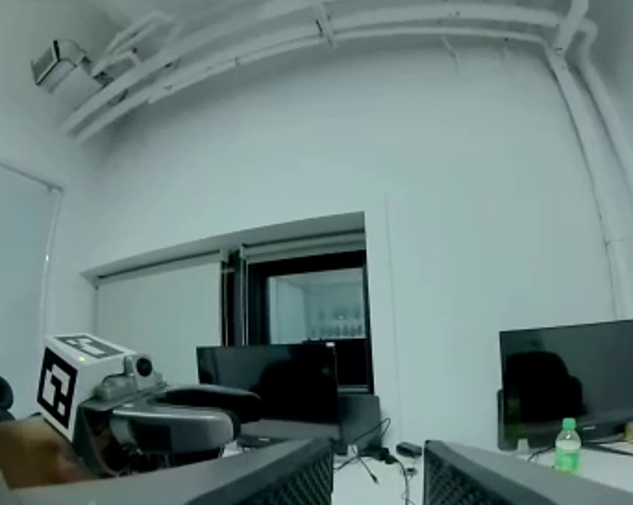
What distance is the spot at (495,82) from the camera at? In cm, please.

123.3

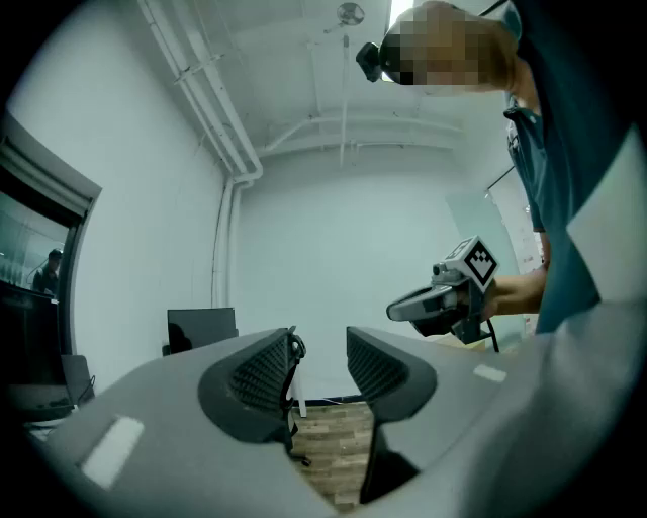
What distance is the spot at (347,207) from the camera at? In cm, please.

180.6

